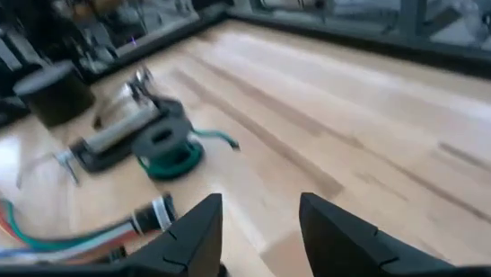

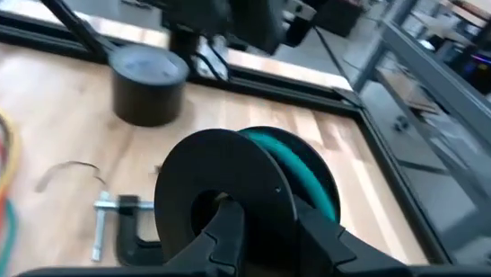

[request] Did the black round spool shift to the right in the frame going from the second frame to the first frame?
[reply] No
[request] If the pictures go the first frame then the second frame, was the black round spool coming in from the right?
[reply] No
